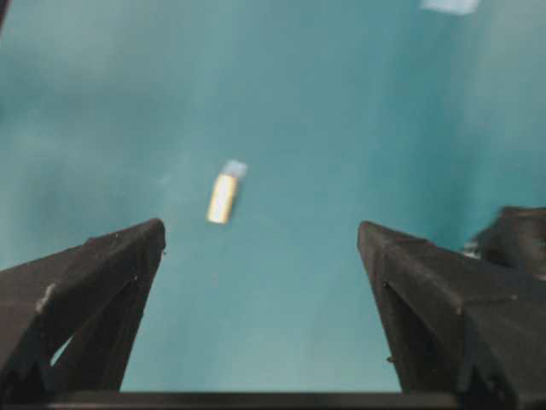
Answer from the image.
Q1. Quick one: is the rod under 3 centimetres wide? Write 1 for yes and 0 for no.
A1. 1

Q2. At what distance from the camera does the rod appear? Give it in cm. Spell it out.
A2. thirty centimetres

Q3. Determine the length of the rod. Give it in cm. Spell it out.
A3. four centimetres

